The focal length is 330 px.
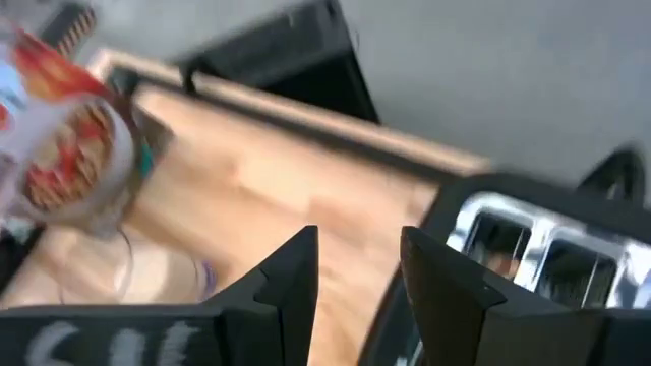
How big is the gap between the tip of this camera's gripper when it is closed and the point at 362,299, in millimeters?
281

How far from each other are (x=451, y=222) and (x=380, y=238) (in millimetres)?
180

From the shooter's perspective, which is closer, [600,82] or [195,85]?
[195,85]

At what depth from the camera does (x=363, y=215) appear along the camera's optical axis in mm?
400

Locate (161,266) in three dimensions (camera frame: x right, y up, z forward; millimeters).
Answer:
(-180, -88, 350)

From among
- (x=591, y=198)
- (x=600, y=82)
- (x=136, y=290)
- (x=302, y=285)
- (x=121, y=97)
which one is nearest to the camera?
(x=302, y=285)

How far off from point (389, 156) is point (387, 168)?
1.6 centimetres

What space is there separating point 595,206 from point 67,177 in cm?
54.8

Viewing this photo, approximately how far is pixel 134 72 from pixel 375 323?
26.43 inches

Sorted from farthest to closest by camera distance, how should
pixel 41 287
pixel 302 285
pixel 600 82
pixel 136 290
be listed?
pixel 600 82 > pixel 41 287 > pixel 136 290 > pixel 302 285

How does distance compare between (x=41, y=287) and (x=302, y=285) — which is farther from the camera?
(x=41, y=287)

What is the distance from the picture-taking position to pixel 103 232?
489 millimetres

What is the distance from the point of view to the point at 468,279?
6.8 centimetres

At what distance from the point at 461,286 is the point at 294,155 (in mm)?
410

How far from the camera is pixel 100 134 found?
44.0 centimetres

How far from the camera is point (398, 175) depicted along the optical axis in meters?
0.403

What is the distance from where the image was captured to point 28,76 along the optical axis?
0.359 m

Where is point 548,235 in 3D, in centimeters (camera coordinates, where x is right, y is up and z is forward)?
(13.3, -3.0, 19.5)

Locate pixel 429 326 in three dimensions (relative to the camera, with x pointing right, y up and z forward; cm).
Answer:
(2.5, -3.5, 8.1)

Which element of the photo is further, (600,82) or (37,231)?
(600,82)

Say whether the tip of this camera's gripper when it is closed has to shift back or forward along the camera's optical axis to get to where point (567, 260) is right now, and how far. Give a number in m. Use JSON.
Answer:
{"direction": "forward", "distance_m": 0.089}

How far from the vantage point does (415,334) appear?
0.193m

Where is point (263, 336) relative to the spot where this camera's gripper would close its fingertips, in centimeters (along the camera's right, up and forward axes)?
(-2.0, -0.4, -6.1)

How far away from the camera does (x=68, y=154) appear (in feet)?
1.356

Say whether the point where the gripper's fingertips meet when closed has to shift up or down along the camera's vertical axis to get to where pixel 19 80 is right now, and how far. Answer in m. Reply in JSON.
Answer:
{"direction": "up", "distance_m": 0.133}

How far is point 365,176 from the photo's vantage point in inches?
16.41

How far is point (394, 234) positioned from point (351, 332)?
0.119m
